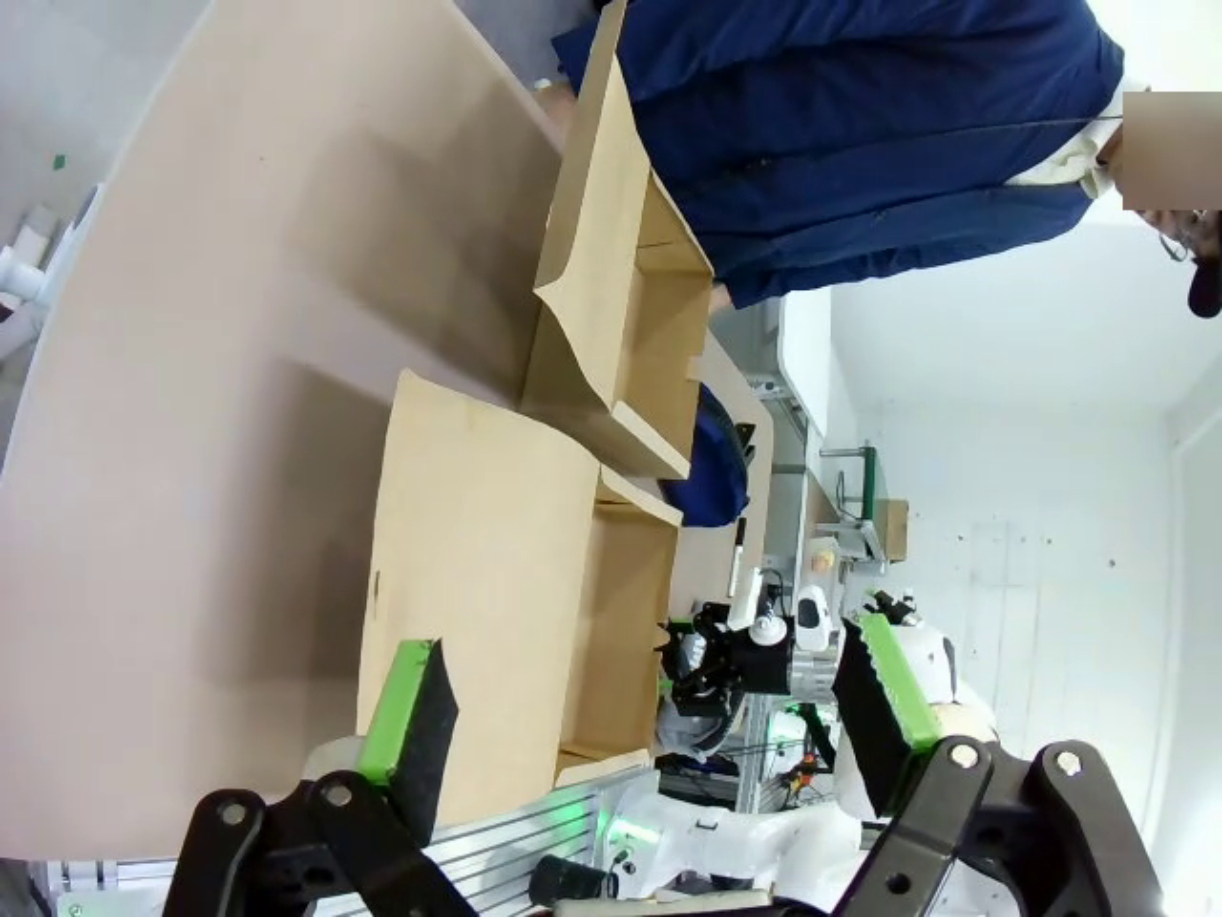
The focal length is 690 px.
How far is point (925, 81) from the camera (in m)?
0.72
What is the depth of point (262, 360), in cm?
34.5
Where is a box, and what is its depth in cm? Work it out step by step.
Position in the image: (520, 553)
Edge pixels: (491, 815), (539, 422)
Span in the image = √((539 − 491)² + (815 − 422)²) = 396 px
True span ≈ 24.6 cm
Depth = focal length × true span / span in the image = 690 × 24.6 / 396 = 42.9 cm
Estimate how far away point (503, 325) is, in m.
0.54
